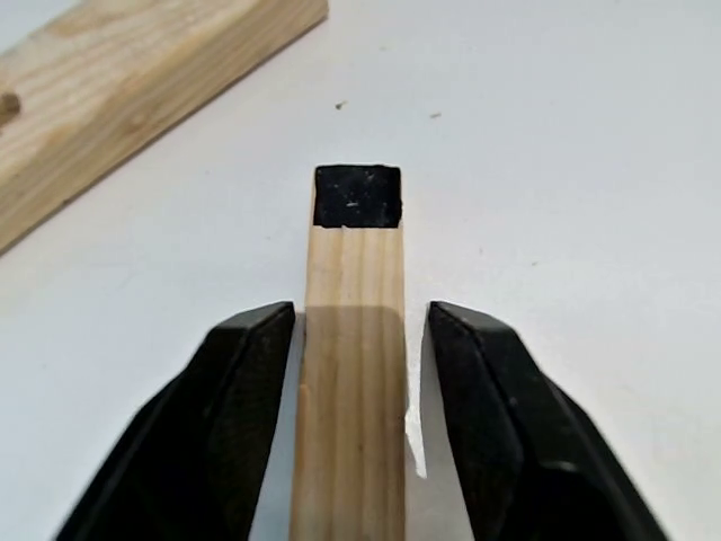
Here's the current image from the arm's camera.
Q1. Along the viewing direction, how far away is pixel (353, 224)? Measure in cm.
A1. approximately 10.1 cm

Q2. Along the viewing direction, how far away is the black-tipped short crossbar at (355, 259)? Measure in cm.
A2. approximately 9.8 cm

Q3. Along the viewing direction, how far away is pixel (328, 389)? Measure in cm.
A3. approximately 8.7 cm

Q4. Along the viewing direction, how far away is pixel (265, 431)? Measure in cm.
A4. approximately 8.1 cm

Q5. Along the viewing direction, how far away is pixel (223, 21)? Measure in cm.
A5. approximately 9.6 cm

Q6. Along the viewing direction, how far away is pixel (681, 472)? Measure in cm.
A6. approximately 7.6 cm

